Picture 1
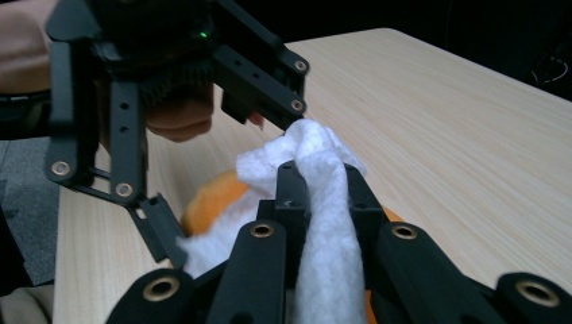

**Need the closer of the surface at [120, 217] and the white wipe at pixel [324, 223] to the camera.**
The white wipe at pixel [324, 223]

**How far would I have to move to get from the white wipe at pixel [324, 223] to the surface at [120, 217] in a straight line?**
21.7 centimeters

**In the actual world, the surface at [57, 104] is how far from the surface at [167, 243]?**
7.2 centimeters

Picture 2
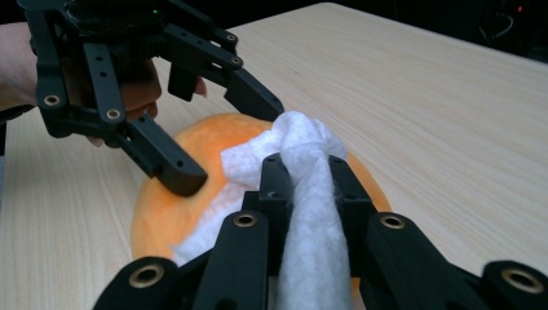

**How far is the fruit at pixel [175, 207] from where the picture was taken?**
10.5 centimeters

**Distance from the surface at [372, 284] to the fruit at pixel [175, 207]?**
7.4 centimeters

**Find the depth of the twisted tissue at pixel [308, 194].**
7.9 centimeters

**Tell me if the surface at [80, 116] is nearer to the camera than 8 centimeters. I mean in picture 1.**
No

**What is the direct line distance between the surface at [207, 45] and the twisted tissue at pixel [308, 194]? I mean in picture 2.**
12.8 centimeters

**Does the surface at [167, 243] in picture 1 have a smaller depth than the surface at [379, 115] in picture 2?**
Yes

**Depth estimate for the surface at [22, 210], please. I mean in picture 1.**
106.9 centimeters

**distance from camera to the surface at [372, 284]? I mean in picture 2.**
6.2 centimeters

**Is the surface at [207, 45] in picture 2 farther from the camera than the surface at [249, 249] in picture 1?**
Yes

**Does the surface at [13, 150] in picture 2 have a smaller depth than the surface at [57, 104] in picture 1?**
No

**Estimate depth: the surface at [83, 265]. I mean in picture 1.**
20.5 centimeters

